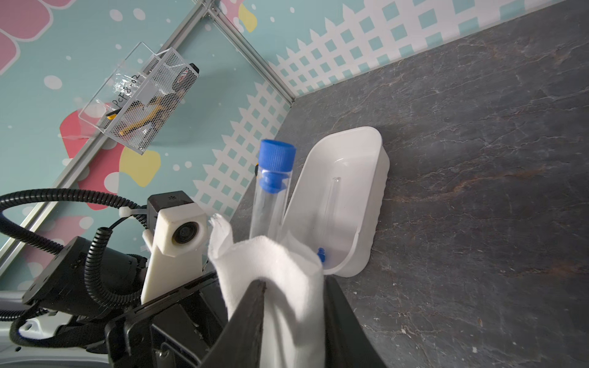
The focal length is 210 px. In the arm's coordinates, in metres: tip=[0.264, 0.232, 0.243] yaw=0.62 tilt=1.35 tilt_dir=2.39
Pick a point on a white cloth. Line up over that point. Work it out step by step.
White cloth: pixel (286, 264)
Spot straight below the gripper: (443, 361)
Offset right in the image ~ 0.015 m (as if seen from straight overhead; perspective puts the point's pixel left of the landing spot)
Offset up in the image ~ 0.002 m
Image right, in the arm's axes = (cos(yaw), sin(yaw)) = (cos(0.62), sin(0.62)) = (0.814, 0.581)
Image up, in the arm's axes = (-sin(yaw), cos(yaw)) = (-0.581, 0.814)
Move = offset right * image right + offset up * image up = 0.015 * (0.814, 0.581) + 0.002 * (-0.581, 0.814) = (0.011, 0.010) m
Target = tip + move = (0.264, 0.232) + (0.011, 0.010) = (0.275, 0.242) m
Distance to move = sqrt(0.011**2 + 0.010**2) = 0.015 m
Lined up before the move (within 0.02 m)? 0.015 < 0.02, so yes
